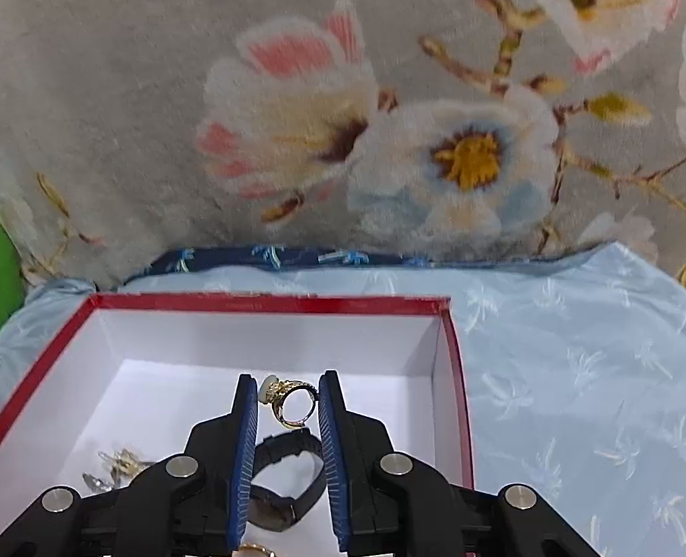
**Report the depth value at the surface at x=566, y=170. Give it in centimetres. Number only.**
36.3

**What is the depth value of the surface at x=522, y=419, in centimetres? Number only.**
31.6

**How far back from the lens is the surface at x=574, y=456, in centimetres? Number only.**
28.1

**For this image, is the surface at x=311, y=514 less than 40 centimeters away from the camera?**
yes

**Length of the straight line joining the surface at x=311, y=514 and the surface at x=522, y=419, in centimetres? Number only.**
19.2

